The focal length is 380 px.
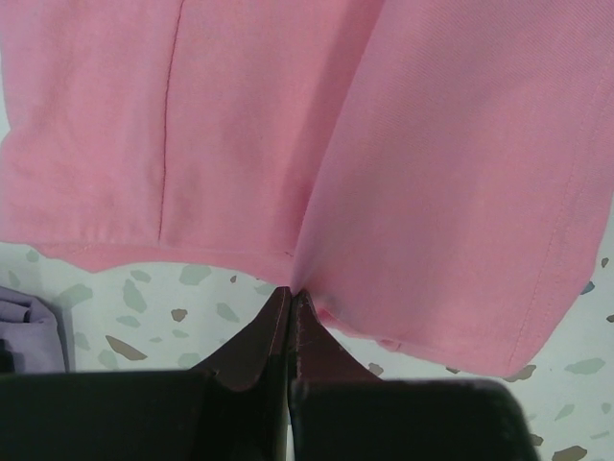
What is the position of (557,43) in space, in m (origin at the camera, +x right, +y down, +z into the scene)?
(0.090, -0.069, 0.135)

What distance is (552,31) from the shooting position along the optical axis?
13.4 cm

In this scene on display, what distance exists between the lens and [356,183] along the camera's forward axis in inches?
6.10

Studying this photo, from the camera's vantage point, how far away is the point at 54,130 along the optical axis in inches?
6.87

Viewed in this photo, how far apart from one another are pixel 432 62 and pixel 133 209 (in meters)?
0.153

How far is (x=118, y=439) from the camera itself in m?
0.030

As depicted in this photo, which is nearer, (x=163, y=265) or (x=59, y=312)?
(x=163, y=265)

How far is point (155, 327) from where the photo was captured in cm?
22.3

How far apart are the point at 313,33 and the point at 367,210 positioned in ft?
0.244

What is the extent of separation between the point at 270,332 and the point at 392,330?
10.2cm

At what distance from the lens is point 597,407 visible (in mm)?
216

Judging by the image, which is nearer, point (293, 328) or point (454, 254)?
point (293, 328)

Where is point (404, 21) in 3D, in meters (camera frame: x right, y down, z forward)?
(0.033, -0.077, 0.134)

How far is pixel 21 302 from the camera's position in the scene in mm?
217

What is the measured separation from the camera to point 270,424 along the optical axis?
61mm

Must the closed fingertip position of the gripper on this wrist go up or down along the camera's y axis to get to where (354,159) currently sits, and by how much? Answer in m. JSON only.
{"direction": "up", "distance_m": 0.054}

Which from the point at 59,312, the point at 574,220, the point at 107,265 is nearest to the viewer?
the point at 574,220

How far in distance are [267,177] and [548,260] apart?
13.6 cm

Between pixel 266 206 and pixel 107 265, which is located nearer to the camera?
pixel 266 206

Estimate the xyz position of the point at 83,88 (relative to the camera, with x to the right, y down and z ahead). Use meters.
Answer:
(-0.102, -0.064, 0.165)

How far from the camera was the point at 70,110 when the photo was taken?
0.557 feet

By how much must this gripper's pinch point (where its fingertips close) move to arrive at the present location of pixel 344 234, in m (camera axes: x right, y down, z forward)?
(0.022, -0.024, 0.013)

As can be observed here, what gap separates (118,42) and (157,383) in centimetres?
16.8

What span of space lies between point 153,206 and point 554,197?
0.186 m

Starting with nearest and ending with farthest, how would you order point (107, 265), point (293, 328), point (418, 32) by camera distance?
point (293, 328), point (418, 32), point (107, 265)

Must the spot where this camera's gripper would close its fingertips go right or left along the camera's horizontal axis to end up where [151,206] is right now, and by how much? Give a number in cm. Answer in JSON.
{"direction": "left", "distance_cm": 7.3}

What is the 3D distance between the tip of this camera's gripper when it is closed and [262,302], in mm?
63
